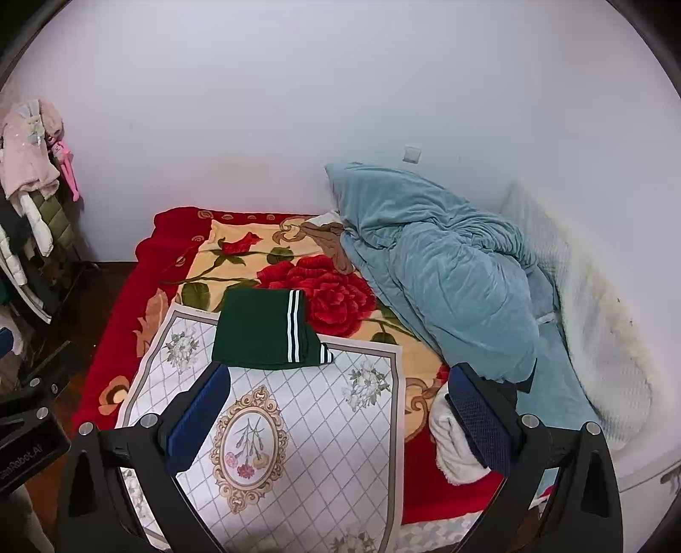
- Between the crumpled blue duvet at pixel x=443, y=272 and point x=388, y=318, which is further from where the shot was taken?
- Point x=388, y=318.
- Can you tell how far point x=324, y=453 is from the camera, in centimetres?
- Approx. 67.1 cm.
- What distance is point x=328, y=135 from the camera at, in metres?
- Approx. 1.087 m.
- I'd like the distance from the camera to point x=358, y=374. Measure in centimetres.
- Approx. 86.4 cm.
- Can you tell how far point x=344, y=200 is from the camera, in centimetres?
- Approx. 109.1 cm.
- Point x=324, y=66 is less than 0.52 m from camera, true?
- Nope.
